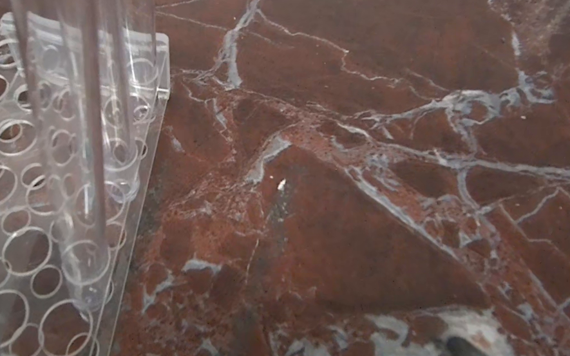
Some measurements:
the surface at column 384, row 226 → the surface at column 17, row 136 length (centimetres):
16.4
the surface at column 369, row 2 distance to camera (centimetres):
27.1
the surface at column 376, row 340 z distance from camera (centimetres):
17.5
larger camera distance the surface at column 17, row 136 or the surface at column 364, row 136:
surface at column 364, row 136
